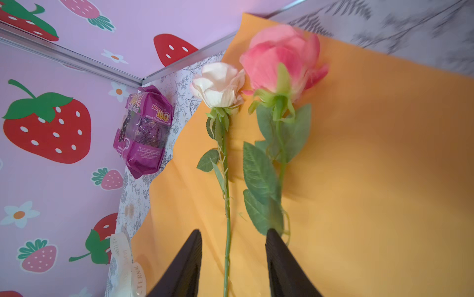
Q1. If you pull the purple snack packet at x=140, y=139 toward the centre of the photo, on which side of it are you, right or left?
A1. Right.

Q2. The orange wrapping paper at x=379, y=186 lands on which side, right or left, if the image is flipped top-to-bottom?
A2. Right.

